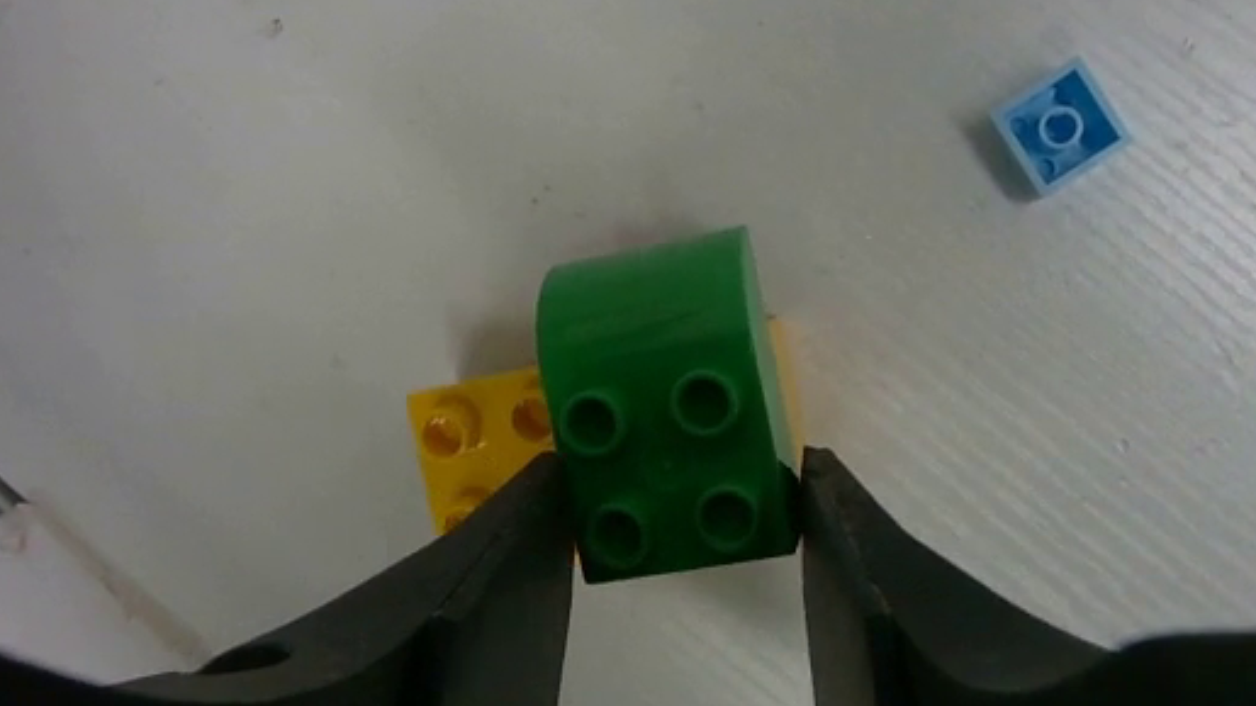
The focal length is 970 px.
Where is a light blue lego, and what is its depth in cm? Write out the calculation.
Position in the image: (1062, 127)
Edges: (1035, 87), (1086, 167)
Size in the image = sqrt((1086 - 1035)^2 + (167 - 87)^2) = 95 px
Physical size: about 1.5 cm
Distance from the camera = focal length * physical size / size in the image = 970 * 1.5 / 95 = 15.3 cm
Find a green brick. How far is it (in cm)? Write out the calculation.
Position in the image: (655, 346)
Edges: (634, 255), (700, 567)
Size in the image = sqrt((700 - 634)^2 + (567 - 255)^2) = 319 px
Physical size: about 4.6 cm
Distance from the camera = focal length * physical size / size in the image = 970 * 4.6 / 319 = 14.0 cm
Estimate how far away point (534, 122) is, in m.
0.174
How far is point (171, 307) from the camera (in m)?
0.192
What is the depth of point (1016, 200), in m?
0.159
